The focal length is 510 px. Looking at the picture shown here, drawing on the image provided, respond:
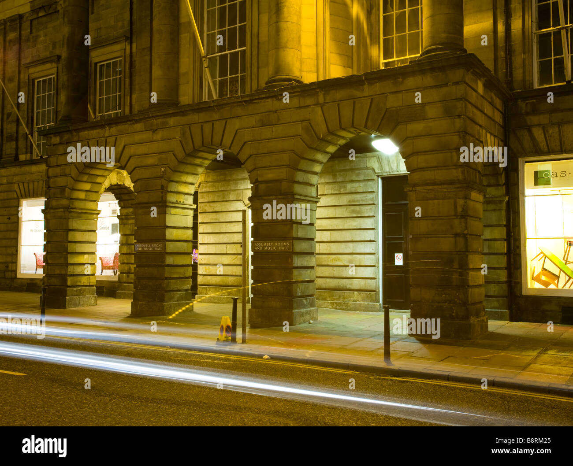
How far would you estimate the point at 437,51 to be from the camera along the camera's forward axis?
41.6 ft

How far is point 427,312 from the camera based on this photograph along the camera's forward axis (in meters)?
12.1

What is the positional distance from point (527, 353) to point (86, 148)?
54.8 feet

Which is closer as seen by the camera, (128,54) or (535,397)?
(535,397)

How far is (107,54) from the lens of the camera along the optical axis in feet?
75.7

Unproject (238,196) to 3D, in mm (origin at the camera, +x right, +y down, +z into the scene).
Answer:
(-1913, -1455, 20438)

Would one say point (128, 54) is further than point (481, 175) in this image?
Yes

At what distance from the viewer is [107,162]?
759 inches

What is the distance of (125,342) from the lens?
12.0 meters

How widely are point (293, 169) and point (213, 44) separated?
7.99 meters

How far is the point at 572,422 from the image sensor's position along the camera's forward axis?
611 centimetres

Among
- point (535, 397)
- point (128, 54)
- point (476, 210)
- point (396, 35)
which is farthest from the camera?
point (128, 54)

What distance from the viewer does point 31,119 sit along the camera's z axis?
2684 centimetres

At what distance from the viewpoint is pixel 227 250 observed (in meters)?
20.7

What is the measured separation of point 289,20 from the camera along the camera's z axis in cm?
1534

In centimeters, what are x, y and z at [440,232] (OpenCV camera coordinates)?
(366, -1, 1213)

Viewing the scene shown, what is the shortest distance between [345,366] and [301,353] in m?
1.27

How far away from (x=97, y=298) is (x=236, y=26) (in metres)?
12.6

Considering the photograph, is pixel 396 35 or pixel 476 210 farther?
pixel 396 35

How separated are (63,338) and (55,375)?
470 cm

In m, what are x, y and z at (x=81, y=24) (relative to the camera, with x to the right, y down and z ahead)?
(-8.43, -8.59, 21.03)

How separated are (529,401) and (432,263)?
529cm

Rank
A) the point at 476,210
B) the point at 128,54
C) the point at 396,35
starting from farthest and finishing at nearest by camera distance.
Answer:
the point at 128,54, the point at 396,35, the point at 476,210
